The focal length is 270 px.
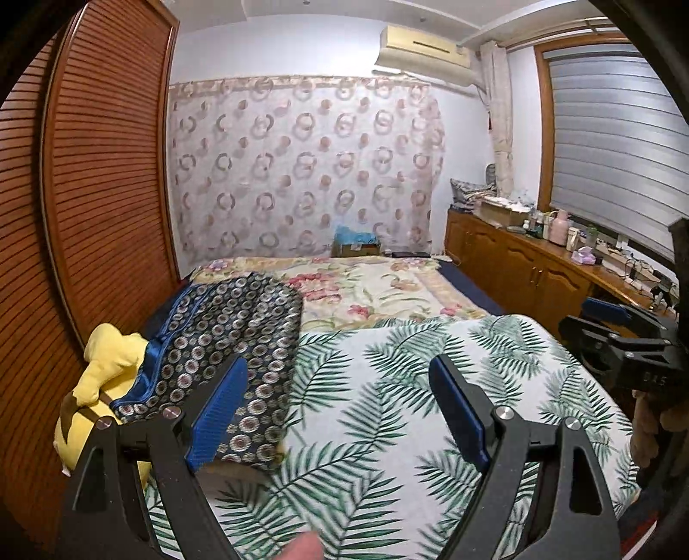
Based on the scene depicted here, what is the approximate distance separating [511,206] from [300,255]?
1.689m

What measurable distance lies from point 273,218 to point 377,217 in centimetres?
84.0

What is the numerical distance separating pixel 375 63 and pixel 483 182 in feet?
4.754

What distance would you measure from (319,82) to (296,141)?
1.769 ft

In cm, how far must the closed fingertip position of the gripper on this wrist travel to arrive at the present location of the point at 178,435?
8.4

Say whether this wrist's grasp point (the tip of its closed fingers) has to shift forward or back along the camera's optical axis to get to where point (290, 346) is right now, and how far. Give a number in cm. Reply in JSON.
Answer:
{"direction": "forward", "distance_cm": 17.0}

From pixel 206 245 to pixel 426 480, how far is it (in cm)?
223.1

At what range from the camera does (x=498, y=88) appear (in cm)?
142.0

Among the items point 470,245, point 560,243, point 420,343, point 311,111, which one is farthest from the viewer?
point 470,245

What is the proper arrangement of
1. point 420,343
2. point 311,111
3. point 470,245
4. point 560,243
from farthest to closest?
point 470,245
point 311,111
point 560,243
point 420,343

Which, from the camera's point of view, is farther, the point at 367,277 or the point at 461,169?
the point at 461,169

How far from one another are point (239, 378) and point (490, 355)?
41.4 centimetres

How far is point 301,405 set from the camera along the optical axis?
30.2cm

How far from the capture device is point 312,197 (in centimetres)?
199.4

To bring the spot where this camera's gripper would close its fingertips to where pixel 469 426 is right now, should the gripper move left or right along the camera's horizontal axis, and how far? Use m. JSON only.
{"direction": "right", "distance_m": 0.045}

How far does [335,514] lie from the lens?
17.7cm

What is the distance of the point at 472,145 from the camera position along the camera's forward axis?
1940 mm

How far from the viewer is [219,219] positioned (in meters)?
1.946

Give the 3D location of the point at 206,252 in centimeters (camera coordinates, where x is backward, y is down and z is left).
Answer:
(-203.6, -31.2, 109.7)

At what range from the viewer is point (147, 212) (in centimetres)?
86.3

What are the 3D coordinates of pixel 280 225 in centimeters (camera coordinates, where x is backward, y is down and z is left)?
(-204.5, -51.1, 45.7)

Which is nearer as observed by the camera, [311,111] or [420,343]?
[420,343]

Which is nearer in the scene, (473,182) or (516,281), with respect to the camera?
(516,281)

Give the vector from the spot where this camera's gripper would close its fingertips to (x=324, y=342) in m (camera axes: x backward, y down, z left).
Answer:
(-0.289, 0.049, 0.022)

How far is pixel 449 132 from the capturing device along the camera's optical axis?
1.879m

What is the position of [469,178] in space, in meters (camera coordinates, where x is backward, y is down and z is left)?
(-2.071, -1.016, -1.199)

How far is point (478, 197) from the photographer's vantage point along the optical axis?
1.779 meters
